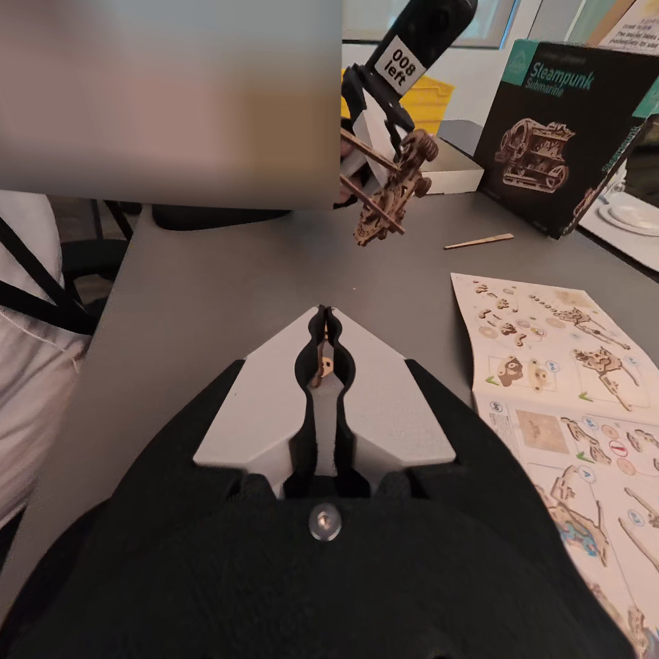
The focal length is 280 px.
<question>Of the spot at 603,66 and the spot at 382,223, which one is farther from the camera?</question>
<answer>spot at 603,66</answer>
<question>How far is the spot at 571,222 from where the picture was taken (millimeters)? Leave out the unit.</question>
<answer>340</answer>
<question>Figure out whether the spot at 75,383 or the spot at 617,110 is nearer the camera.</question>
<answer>spot at 75,383</answer>
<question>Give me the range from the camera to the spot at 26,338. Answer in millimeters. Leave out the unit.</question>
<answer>217</answer>
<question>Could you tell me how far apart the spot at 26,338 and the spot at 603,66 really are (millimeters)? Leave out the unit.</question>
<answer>584</answer>
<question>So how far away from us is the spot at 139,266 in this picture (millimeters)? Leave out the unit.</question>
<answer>298</answer>
